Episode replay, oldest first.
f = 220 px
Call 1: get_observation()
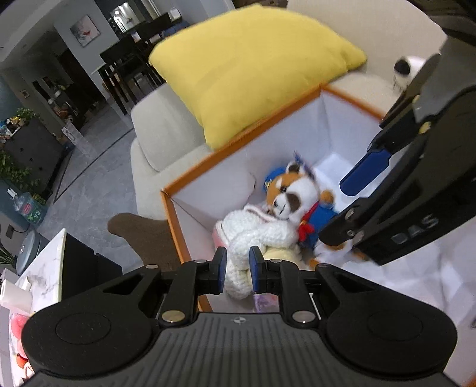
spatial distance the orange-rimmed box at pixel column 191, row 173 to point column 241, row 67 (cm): 27.8
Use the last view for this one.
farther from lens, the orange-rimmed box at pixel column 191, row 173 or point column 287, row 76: point column 287, row 76
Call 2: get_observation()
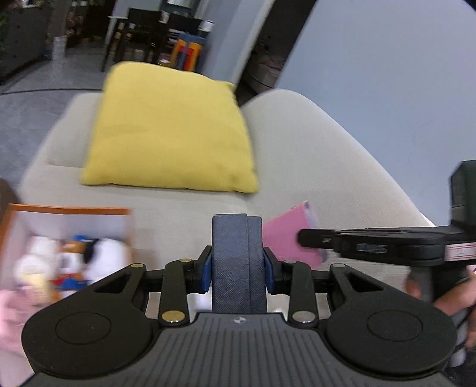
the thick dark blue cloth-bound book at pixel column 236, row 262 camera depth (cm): 12.5
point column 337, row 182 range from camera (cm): 44.3
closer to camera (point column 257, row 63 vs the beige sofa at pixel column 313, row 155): beige sofa at pixel column 313, row 155
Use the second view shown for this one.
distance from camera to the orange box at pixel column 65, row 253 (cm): 26.0
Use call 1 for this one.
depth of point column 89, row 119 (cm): 363.4
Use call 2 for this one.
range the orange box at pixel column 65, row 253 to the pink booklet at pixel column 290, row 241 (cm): 33.5
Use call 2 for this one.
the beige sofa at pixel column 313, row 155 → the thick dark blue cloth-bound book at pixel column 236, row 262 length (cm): 44.7
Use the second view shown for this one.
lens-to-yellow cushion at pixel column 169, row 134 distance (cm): 49.5
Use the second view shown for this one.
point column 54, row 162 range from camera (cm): 47.3
